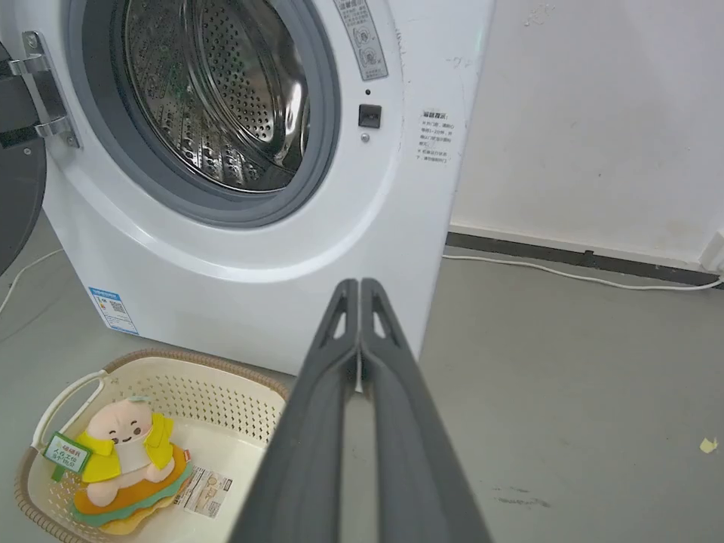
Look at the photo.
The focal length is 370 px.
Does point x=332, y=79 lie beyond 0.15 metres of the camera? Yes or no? yes
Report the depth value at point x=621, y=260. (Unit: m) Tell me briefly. From the lens, point x=621, y=260 is about 0.923 metres away.
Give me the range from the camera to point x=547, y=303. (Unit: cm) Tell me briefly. The estimated depth of point x=547, y=303 from the camera is 86.5 centimetres.
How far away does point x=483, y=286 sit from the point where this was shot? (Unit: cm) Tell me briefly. The camera sees point x=483, y=286 at a depth of 90.2 centimetres.
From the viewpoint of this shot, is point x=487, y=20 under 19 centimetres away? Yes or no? no
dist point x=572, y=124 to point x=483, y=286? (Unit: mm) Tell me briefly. The 3D distance between point x=572, y=124 and point x=483, y=286 comes to 397 millimetres.
